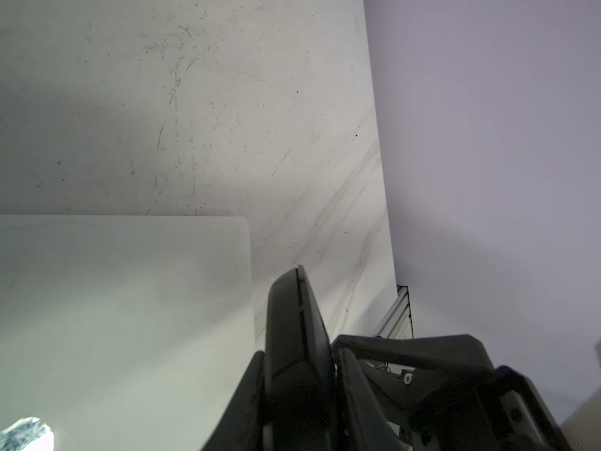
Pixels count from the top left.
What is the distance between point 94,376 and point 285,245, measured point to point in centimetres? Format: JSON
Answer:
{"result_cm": 19.4}
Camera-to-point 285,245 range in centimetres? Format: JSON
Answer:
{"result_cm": 30.3}
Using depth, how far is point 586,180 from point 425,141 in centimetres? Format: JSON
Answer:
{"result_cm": 28.2}
